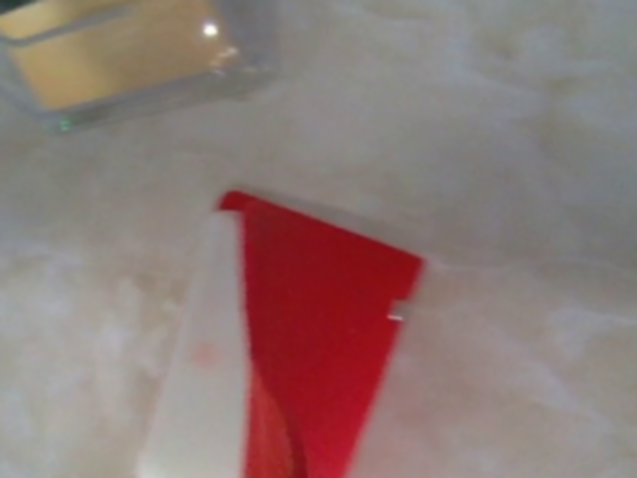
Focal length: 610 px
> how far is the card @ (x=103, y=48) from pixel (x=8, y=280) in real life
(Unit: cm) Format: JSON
{"value_cm": 11}
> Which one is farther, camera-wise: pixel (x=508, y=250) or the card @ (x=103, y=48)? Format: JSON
{"value": "card @ (x=103, y=48)"}
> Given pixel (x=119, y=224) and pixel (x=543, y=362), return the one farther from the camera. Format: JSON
{"value": "pixel (x=119, y=224)"}
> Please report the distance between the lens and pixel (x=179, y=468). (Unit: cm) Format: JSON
{"value_cm": 21}
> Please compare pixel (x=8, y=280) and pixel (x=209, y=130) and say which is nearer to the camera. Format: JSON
{"value": "pixel (x=209, y=130)"}
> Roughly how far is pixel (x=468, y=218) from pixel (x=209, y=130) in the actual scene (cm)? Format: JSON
{"value_cm": 10}
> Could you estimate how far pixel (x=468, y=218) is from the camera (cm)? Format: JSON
{"value_cm": 18}
